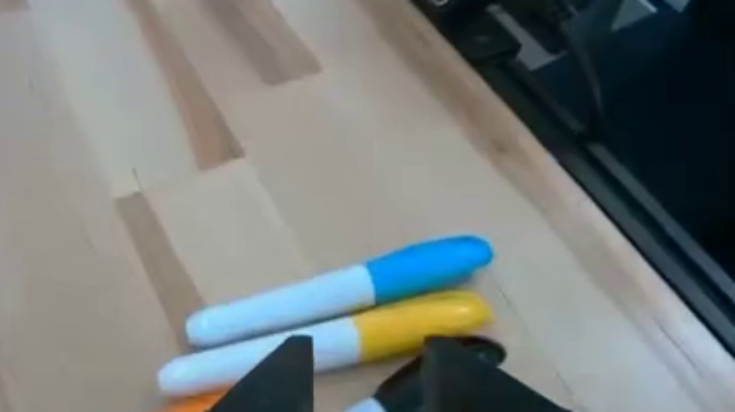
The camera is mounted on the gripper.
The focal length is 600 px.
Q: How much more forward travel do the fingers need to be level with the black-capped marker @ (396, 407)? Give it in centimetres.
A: 2.8 centimetres
